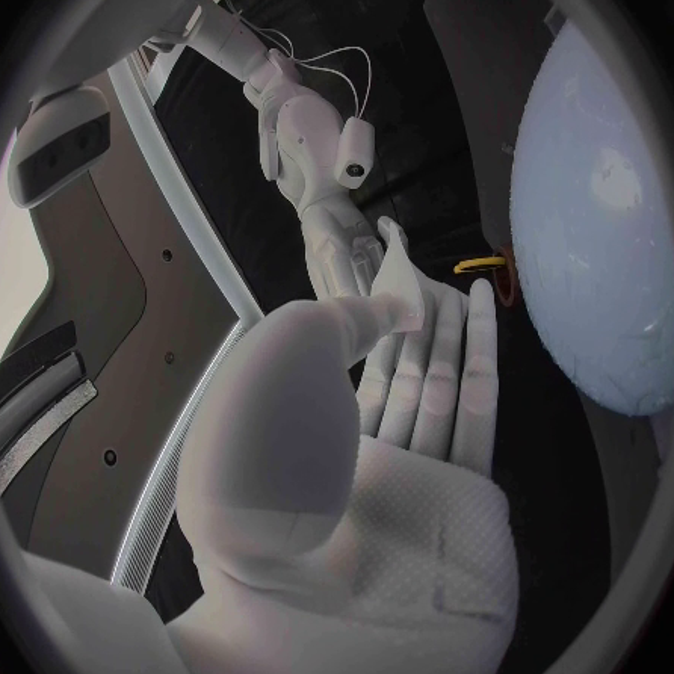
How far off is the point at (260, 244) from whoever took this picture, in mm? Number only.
1285
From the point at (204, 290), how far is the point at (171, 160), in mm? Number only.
862
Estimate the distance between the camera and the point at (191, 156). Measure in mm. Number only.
996
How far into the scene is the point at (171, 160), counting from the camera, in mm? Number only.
981
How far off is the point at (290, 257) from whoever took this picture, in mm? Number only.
1281
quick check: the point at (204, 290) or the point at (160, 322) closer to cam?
point at (160, 322)
